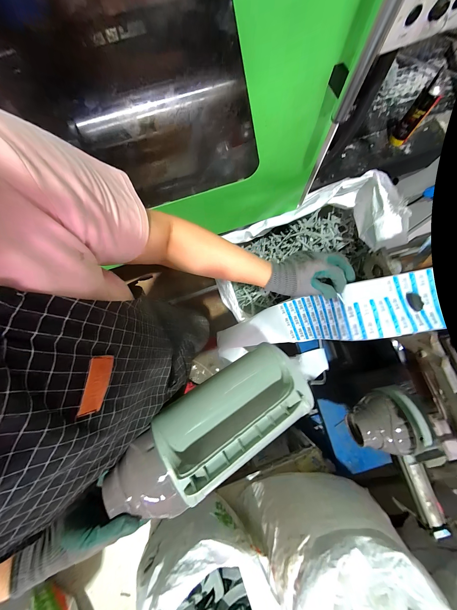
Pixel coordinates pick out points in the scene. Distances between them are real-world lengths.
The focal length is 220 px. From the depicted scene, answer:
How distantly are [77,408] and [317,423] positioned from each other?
4.590 ft

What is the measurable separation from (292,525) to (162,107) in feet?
4.090

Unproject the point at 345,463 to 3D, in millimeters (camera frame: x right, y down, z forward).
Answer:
(414, 561, 772)

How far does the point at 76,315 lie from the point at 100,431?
12.8cm

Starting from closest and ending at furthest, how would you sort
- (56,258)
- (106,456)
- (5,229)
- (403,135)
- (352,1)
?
(5,229) → (56,258) → (106,456) → (352,1) → (403,135)

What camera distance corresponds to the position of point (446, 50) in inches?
39.54

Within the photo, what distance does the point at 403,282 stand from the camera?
0.411 meters

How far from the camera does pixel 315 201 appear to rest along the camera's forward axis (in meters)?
0.776

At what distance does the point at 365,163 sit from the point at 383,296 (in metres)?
0.778

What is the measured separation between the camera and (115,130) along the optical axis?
0.693 metres

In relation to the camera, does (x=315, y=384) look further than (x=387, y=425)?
Yes

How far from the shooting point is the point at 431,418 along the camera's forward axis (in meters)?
0.523

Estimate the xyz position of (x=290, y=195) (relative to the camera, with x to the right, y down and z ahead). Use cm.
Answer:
(21.2, -37.1, 73.9)

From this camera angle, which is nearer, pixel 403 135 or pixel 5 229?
pixel 5 229

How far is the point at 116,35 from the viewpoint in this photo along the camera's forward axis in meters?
1.086

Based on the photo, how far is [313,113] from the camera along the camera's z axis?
20.97 inches

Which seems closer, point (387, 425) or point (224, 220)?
point (387, 425)

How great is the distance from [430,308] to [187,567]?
2.584 ft

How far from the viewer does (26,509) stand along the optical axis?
0.184 m

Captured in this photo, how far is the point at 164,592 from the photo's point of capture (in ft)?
1.657

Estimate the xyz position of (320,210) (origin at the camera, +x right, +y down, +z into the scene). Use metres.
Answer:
(0.369, -0.380, 0.875)

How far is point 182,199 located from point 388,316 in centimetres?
55.2

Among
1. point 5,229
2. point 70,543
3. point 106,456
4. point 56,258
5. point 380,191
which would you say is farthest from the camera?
point 380,191
